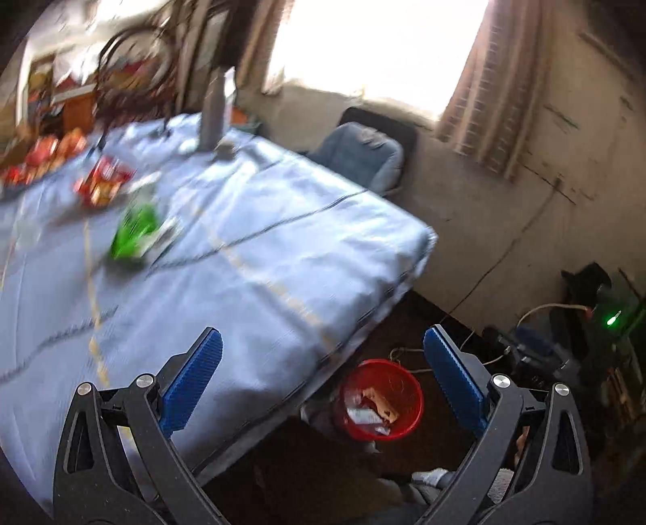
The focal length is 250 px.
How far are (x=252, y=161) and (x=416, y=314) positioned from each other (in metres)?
1.179

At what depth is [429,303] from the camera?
1229 millimetres

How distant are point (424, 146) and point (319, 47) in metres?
0.840

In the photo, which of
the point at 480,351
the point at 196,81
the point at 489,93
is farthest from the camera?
the point at 196,81

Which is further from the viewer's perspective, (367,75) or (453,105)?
(367,75)

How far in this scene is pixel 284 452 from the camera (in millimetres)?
298

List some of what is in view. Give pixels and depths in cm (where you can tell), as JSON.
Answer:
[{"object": "round red mesh basket", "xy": [382, 400]}, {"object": "cloth-covered bench", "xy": [226, 283], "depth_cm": 19.8}]

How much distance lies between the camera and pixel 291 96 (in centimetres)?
127.4

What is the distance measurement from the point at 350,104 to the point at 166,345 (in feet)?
4.239

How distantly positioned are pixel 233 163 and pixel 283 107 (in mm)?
1194

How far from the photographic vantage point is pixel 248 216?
295 millimetres

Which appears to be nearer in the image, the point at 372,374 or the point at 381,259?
the point at 381,259

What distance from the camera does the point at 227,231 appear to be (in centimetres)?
26.3

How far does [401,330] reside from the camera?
3.909 ft

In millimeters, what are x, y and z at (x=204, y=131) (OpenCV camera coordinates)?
(-256, -275, 438)

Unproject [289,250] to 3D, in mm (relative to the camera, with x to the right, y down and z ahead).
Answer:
(-35, -9, 257)

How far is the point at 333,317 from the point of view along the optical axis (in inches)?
7.71

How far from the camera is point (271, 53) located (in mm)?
1027
